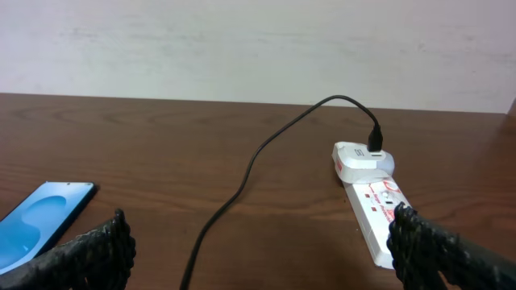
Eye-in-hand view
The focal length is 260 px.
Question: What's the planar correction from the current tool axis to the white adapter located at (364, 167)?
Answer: right 135 millimetres, down 92 millimetres

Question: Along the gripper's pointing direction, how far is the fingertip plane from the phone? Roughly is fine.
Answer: 153 millimetres

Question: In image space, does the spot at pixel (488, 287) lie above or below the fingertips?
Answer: below

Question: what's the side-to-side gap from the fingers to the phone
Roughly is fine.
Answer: left 249 millimetres

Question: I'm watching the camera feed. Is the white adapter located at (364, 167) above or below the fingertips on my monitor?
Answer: above

